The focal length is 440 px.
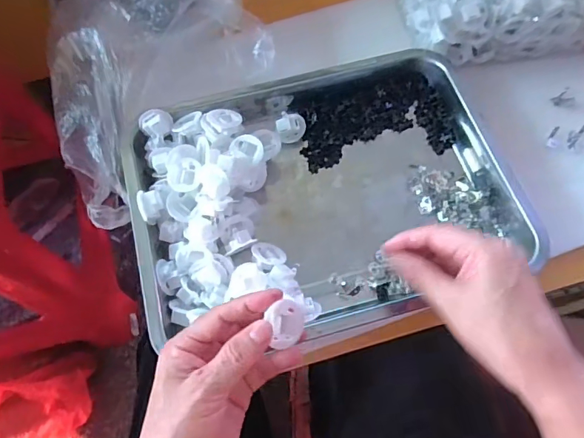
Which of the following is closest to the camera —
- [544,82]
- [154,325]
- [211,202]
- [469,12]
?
[154,325]

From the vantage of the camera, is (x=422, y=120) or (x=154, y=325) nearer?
(x=154, y=325)

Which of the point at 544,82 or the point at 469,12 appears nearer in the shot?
the point at 469,12

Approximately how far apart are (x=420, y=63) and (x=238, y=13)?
0.22 metres

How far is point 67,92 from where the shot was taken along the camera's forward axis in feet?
1.55

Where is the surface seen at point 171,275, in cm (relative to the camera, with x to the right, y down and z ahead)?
(-11.4, 5.3, 40.9)

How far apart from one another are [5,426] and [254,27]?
0.95 m

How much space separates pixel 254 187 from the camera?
17.81 inches

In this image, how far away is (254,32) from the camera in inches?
20.30

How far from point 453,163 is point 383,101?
0.344 ft

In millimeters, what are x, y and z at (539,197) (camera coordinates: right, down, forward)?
(262, -23, 482)

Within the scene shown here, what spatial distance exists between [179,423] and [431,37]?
0.48 m

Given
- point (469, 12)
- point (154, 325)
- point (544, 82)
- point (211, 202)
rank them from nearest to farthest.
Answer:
1. point (154, 325)
2. point (211, 202)
3. point (469, 12)
4. point (544, 82)

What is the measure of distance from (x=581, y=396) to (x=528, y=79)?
388 millimetres

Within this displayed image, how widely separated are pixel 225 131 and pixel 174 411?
0.27 meters

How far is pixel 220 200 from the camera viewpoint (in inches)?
16.65

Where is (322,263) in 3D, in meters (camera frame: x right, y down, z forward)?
(0.030, 0.044, 0.445)

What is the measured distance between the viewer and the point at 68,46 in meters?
0.48

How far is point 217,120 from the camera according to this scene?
0.45 meters

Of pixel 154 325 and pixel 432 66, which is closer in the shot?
pixel 154 325

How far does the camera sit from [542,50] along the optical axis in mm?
539

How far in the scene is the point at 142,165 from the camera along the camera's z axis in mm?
459

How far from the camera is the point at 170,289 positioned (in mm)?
410
